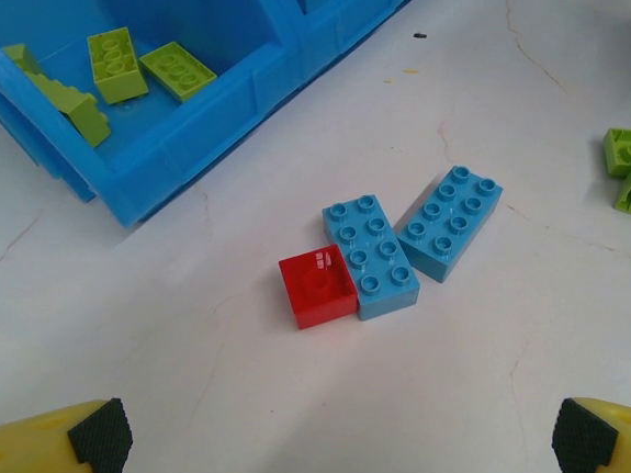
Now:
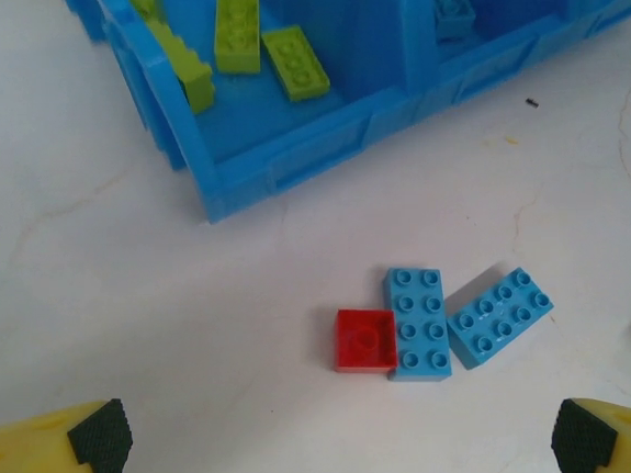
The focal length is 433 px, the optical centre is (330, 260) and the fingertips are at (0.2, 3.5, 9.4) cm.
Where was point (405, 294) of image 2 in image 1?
[344, 225]
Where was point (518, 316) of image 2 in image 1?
[469, 207]
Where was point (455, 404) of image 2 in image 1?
[439, 319]
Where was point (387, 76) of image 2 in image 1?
[258, 37]
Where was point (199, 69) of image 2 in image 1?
[79, 98]
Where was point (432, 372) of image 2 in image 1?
[398, 288]
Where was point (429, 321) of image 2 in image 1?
[378, 241]
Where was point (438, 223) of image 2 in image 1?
[363, 160]
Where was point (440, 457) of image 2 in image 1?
[442, 378]
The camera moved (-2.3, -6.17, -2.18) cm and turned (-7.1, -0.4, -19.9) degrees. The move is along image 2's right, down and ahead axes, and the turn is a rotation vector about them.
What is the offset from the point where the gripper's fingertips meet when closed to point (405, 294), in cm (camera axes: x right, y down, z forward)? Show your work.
Same point in image 1: (344, 225)
Lens distortion: small
Corrected for the turn = (344, 225) rotated by (7.1, 0.4, 19.9) degrees = (368, 179)
Shift in y = 179 - 294 = -115 px
Pixels from centre = 179 - 260 = -81 px
Depth = (focal length × move down - pixels from centre × move ahead) / shift = (433 × (-6.17) - (-81) × (-2.18)) / (-115) = (-2671.61 - 176.58) / (-115) = -2848.19 / (-115) = 24.8 cm
Right of the camera = (x - centre x) × depth / focal length = (405 - 330) × 24.8 / 433 = 4.3 cm
Down from the camera = (y - centre y) × depth / focal length = (294 - 260) × 24.8 / 433 = 1.9 cm
From the fingertips = (right, down, depth) - fingertips = (4.3, 1.9, 24.8) - (0.2, 3.5, 9.4) = (4.1, -1.6, 15.4) cm
Between the fingers? no
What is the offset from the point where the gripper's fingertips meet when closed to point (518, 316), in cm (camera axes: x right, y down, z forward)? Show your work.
Same point in image 1: (469, 207)
Lens distortion: small
Corrected for the turn = (469, 207) rotated by (7.1, 0.4, 19.9) degrees = (494, 205)
Shift in y = 205 - 316 = -111 px
Pixels from centre = 205 - 260 = -55 px
Depth = (focal length × move down - pixels from centre × move ahead) / shift = (433 × (-6.17) - (-55) × (-2.18)) / (-111) = (-2671.61 - 119.9) / (-111) = -2791.51 / (-111) = 25.1 cm
Right of the camera = (x - centre x) × depth / focal length = (518 - 330) × 25.1 / 433 = 10.9 cm
Down from the camera = (y - centre y) × depth / focal length = (316 - 260) × 25.1 / 433 = 3.2 cm
From the fingertips = (right, down, depth) - fingertips = (10.9, 3.2, 25.1) - (0.2, 3.5, 9.4) = (10.7, -0.3, 15.7) cm
Between the fingers? no
